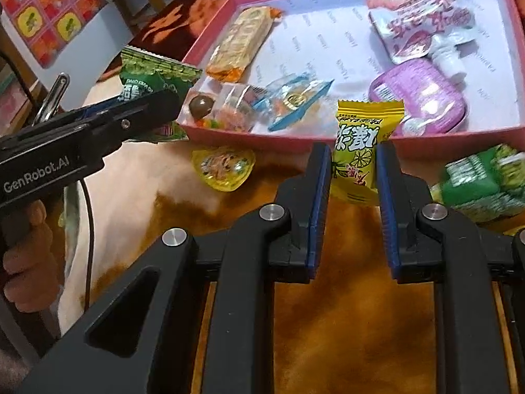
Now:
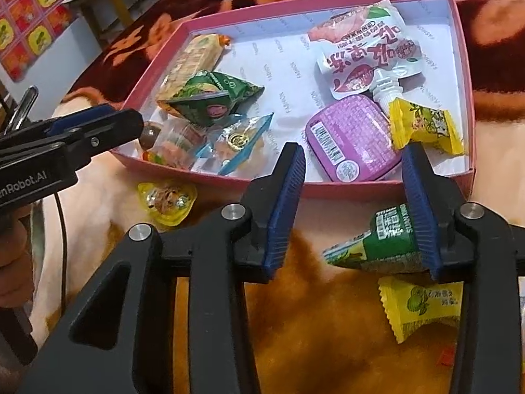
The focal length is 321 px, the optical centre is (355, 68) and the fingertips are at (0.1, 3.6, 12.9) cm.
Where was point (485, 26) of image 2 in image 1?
out of view
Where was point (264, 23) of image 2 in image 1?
out of view
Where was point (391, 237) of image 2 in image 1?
[465, 183]
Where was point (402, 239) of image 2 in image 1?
[477, 184]
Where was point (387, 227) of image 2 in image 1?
[460, 174]
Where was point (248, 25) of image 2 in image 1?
out of view
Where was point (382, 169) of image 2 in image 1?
[447, 124]
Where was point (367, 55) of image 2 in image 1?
[425, 22]
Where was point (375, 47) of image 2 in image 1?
[433, 14]
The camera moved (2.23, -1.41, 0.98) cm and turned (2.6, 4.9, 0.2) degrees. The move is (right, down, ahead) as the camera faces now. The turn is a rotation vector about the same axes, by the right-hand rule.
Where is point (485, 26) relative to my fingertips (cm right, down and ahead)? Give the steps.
In image 1: out of view, so can't triangulate
Estimated depth ≈ 25.2 cm
Right of the camera ≈ 10.9 cm
Down from the camera ≈ -3.6 cm
From the fingertips = (right, down, depth) - fingertips = (10.9, -3.6, 25.2) - (0.1, 3.6, 12.9) = (10.8, -7.2, 12.3) cm
Is that point where the fingertips would close? no
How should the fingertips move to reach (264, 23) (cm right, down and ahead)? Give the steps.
In image 1: out of view, so can't triangulate
Estimated depth ≈ 30.6 cm
Right of the camera ≈ -9.0 cm
Down from the camera ≈ -4.5 cm
From the fingertips = (right, down, depth) - fingertips = (-9.0, -4.5, 30.6) - (0.1, 3.6, 12.9) = (-9.1, -8.1, 17.7) cm
Is that point where the fingertips would close? no
